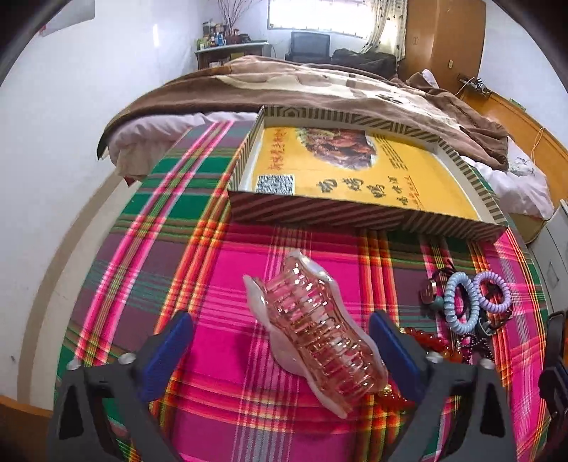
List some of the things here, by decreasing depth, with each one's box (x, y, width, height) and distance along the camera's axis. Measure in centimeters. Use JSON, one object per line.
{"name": "brown blanket", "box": [97, 56, 411, 114], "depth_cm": 60.1}
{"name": "bed", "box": [57, 106, 491, 356], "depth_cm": 17.2}
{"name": "striped cardboard box lid", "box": [229, 106, 279, 136], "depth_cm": 17.2}
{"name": "red bead bracelet", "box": [375, 328, 88, 84], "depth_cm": 10.0}
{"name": "pink hair claw clip", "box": [244, 250, 143, 168], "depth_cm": 8.9}

